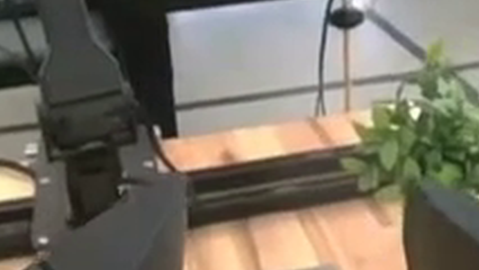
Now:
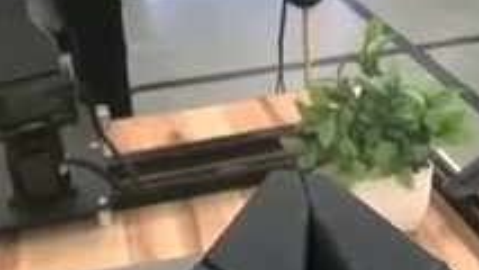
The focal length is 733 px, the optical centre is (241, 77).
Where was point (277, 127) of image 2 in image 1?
[330, 148]
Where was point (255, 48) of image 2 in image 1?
[289, 69]
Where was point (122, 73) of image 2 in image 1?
[169, 93]
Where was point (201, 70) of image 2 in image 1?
[232, 91]
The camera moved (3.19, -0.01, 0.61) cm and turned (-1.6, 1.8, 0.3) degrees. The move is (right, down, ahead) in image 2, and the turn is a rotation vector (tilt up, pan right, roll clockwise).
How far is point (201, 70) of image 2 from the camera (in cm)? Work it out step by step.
Same point in image 1: (232, 91)
Lens distortion: small
With the camera's turn undone = (232, 91) rotated by (1.6, -1.8, -0.3) degrees = (209, 71)
Shift in x = 209 - 201 = 8 px, too small to triangulate
Estimated depth ~ 302.8 cm
